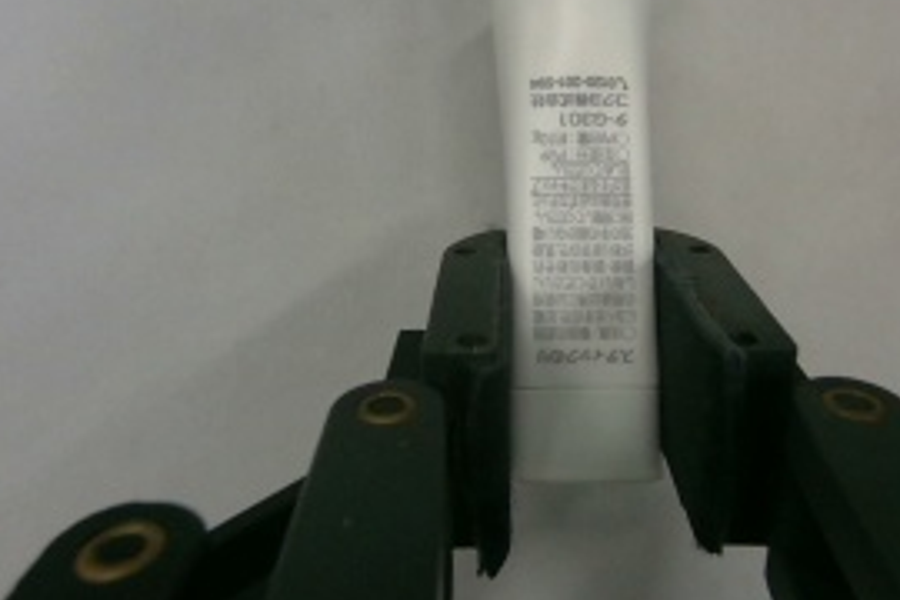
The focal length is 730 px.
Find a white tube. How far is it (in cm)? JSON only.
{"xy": [578, 175], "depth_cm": 8.2}
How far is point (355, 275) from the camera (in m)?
0.12
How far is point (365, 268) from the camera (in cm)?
12.0
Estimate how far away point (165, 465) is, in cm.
10.7
